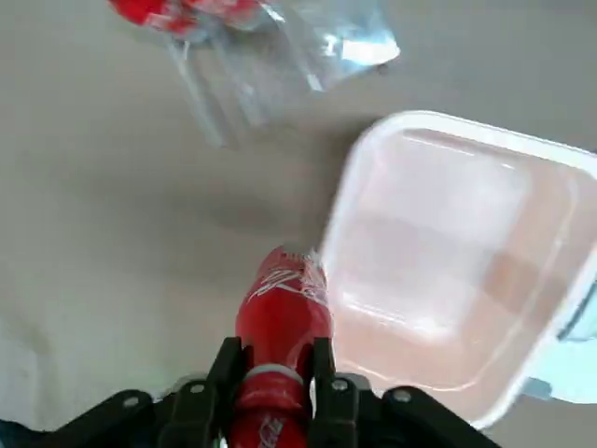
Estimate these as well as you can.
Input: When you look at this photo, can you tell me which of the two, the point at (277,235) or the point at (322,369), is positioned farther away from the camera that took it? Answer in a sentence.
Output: Ranking the point at (277,235) and the point at (322,369) by depth, the farther comes out as the point at (277,235).
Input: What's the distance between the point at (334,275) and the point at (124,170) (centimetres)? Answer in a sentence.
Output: The vector from the point at (334,275) to the point at (124,170) has a length of 33.8 centimetres.
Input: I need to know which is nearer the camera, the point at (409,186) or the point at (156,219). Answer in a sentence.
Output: Of the point at (409,186) and the point at (156,219), the camera is closer to the point at (409,186).
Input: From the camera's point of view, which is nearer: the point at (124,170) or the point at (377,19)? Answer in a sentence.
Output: The nearer to the camera, of the point at (124,170) and the point at (377,19), is the point at (377,19).
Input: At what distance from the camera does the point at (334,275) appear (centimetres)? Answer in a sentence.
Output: The range from the camera to the point at (334,275) is 49.9 centimetres.
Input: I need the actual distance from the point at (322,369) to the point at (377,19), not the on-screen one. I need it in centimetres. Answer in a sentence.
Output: distance from the point at (322,369) to the point at (377,19) is roughly 40.7 centimetres
